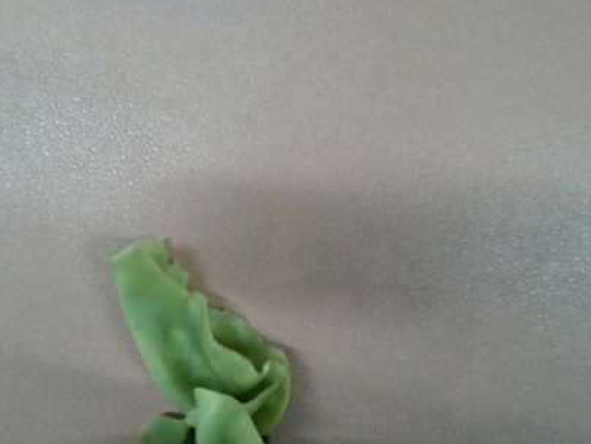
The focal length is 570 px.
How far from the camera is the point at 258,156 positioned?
5.93 inches

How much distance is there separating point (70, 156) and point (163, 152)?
0.025m

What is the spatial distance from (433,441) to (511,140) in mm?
85

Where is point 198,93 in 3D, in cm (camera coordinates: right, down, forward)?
(-2.5, -3.3, 14.9)

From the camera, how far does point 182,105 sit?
0.149m

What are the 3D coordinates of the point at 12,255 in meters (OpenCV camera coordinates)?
(-0.077, 0.009, 0.149)

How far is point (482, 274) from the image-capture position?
15.5 centimetres

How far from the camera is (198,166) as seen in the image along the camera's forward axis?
150 millimetres

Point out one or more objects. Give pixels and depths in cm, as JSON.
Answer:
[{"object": "crumpled green leaf", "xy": [204, 363], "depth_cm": 14.0}]

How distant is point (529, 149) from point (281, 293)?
76 millimetres

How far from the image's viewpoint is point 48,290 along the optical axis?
5.90 inches

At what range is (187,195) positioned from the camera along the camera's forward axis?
0.493 feet

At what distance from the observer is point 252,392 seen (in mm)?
143

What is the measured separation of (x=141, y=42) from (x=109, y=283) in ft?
0.210

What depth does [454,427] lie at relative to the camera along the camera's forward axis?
157mm
